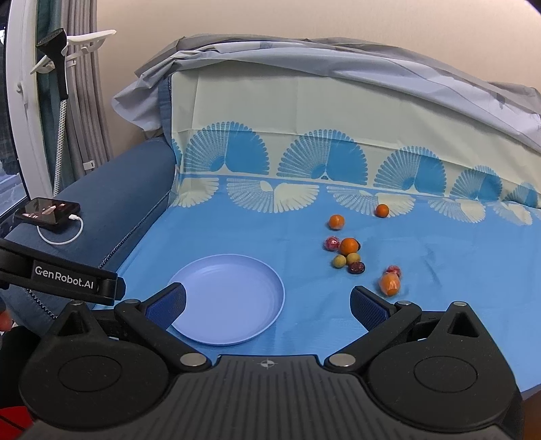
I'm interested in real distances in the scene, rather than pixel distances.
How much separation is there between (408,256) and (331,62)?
55.1 cm

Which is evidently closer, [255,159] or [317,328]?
[317,328]

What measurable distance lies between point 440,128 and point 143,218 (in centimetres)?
90.7

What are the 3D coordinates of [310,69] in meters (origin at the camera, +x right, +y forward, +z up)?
(0.118, 0.614, 0.448)

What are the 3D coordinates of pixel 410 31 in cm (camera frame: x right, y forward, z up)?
(50.9, 59.3, 70.1)

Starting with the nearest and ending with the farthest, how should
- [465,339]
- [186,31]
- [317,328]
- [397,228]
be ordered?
[465,339], [317,328], [397,228], [186,31]

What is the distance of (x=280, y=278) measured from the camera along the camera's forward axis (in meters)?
0.42

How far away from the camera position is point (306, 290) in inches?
16.82

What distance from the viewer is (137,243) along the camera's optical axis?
517mm

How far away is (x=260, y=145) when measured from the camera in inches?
28.36

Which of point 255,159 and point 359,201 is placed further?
point 255,159

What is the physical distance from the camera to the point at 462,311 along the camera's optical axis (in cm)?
7.0

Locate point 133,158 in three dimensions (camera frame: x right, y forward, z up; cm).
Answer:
(-37.3, 61.0, 18.9)

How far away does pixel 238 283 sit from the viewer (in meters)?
0.44

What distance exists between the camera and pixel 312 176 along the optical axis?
2.438 feet

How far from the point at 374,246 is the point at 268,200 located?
0.31 meters

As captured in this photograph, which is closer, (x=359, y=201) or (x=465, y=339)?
(x=465, y=339)

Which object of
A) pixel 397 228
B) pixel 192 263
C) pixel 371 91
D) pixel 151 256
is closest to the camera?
pixel 192 263

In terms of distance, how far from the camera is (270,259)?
50.2 centimetres

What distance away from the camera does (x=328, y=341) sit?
0.33 m

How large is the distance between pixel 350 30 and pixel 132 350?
96.8 cm

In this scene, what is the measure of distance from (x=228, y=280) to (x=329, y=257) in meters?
0.21

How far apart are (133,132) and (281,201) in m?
0.76
